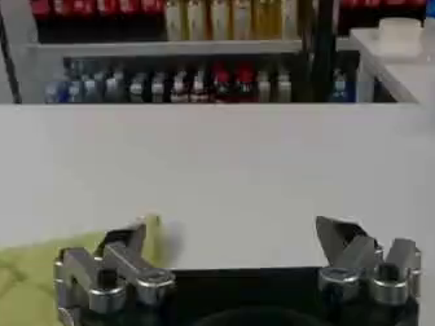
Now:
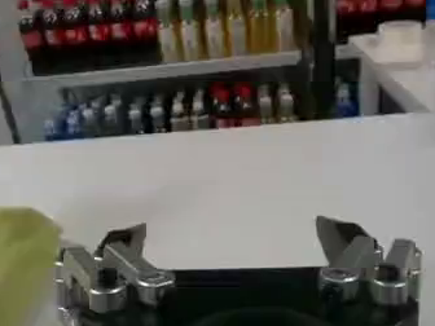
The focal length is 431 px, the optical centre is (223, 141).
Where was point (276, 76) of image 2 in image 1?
[277, 63]
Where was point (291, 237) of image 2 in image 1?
[283, 204]
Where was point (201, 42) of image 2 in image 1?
[206, 23]
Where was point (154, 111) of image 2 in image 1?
[155, 88]
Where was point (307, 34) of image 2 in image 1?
[310, 24]
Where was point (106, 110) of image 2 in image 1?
[108, 83]
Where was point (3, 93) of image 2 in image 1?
[8, 57]
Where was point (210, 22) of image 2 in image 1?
[216, 4]
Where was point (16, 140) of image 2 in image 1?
[16, 102]
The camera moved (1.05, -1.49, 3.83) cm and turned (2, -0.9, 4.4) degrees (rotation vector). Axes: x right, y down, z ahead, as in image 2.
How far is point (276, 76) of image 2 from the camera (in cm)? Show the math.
Match in image 1: (277, 63)
Lens distortion: small
Corrected for the turn = (277, 63) rotated by (-2, 0.9, -4.4) degrees = (278, 74)
Disparity in x = 278 - 276 = 2 px, too small to triangulate
Estimated depth ≈ 152.5 cm
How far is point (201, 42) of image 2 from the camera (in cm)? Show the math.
Match in image 1: (206, 23)
Lens distortion: small
Corrected for the turn = (206, 23) rotated by (-2, 0.9, -4.4) degrees = (205, 40)
Disparity in x = 205 - 201 = 4 px, too small to triangulate
Estimated depth ≈ 133.6 cm
